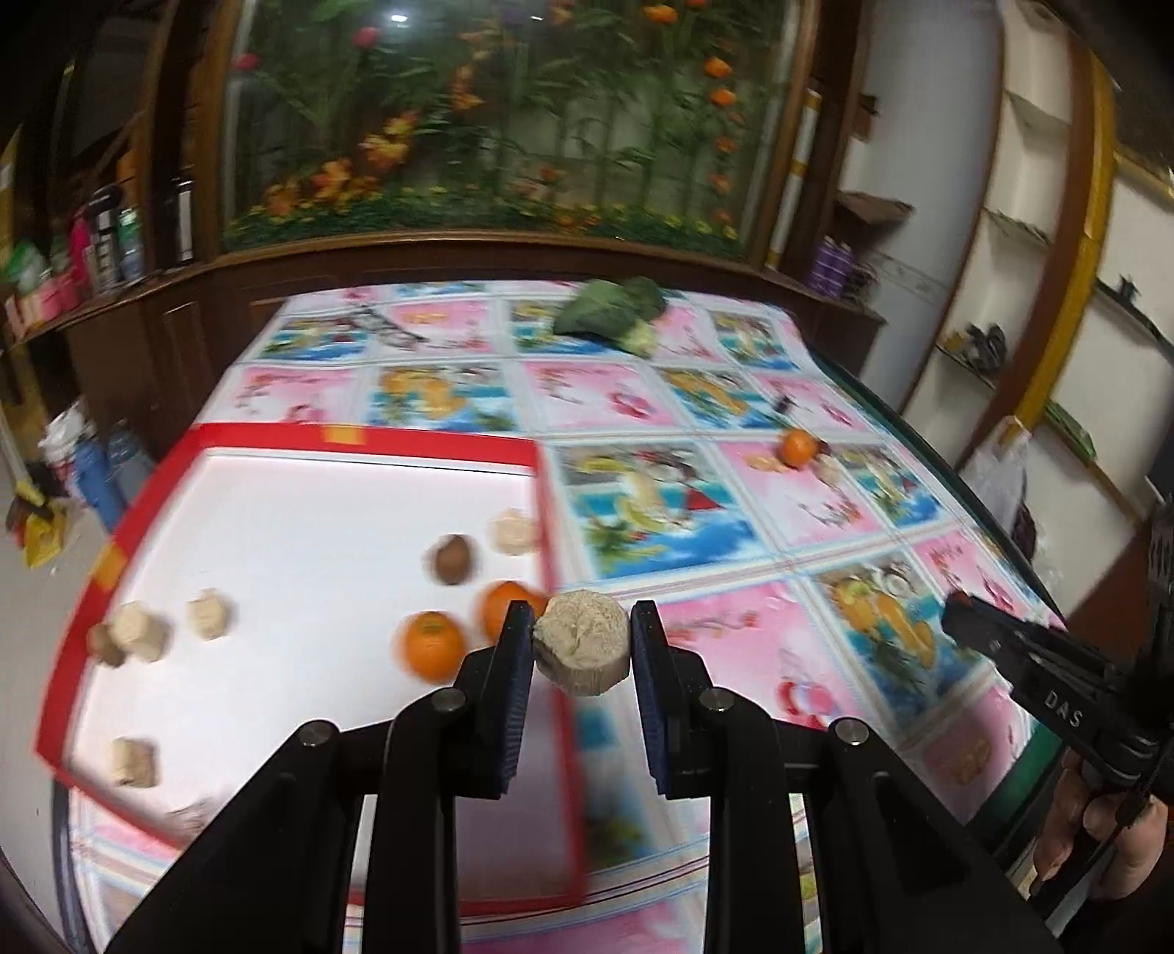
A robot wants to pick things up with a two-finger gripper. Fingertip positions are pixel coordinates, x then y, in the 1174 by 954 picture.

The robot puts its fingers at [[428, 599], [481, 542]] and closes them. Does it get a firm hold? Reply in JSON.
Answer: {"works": true}

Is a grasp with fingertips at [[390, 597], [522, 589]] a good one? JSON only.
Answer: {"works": false, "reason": "slips"}

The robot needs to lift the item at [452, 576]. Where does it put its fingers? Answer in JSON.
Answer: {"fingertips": [[411, 569], [493, 565]]}

